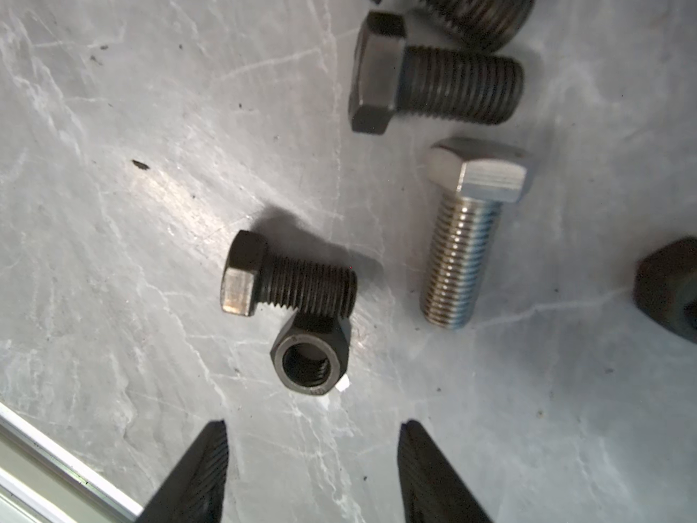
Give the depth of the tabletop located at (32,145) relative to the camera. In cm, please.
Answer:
About 11.6 cm.
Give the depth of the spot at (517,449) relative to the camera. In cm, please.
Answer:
About 14.2 cm.
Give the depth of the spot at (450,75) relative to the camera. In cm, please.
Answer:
About 8.4 cm.
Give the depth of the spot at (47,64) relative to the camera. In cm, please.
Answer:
About 10.6 cm.
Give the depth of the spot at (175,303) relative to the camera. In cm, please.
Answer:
About 13.3 cm.
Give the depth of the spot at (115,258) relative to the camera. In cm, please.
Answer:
About 12.9 cm.
